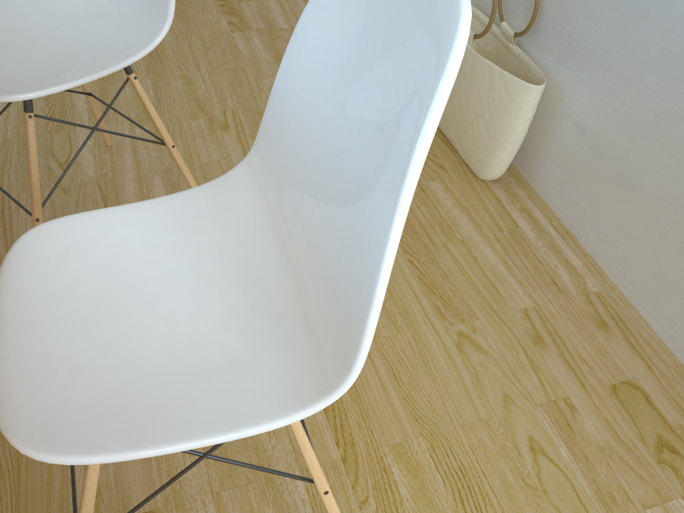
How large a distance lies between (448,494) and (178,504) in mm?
450

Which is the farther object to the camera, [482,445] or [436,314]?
[436,314]

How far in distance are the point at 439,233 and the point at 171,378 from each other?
1.00m

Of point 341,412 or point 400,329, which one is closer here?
point 341,412

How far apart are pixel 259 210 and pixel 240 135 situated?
1003 mm

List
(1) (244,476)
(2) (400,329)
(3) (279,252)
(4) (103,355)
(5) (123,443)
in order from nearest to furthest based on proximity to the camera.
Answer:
1. (5) (123,443)
2. (4) (103,355)
3. (3) (279,252)
4. (1) (244,476)
5. (2) (400,329)

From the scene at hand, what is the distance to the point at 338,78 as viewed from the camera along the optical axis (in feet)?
2.73

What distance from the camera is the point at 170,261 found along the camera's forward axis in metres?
0.97

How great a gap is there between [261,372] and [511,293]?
2.90 ft

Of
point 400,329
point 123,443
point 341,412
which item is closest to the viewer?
point 123,443

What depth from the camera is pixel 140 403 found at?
31.4 inches

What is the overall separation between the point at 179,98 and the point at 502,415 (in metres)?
1.30

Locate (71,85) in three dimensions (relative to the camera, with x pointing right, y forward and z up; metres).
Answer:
(-0.48, 1.24, 0.30)

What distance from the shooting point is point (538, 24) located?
1687 millimetres

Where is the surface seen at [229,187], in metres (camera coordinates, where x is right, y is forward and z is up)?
(-0.16, 1.03, 0.10)

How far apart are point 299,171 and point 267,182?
86 millimetres

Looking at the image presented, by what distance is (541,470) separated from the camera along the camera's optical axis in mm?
1282

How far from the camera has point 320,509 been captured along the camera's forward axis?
47.5 inches

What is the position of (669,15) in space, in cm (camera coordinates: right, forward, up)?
(59, 130, 44)

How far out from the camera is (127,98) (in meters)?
2.06

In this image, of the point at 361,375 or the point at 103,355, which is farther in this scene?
the point at 361,375

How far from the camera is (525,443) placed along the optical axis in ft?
4.32

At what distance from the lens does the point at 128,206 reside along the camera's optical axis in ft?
3.32
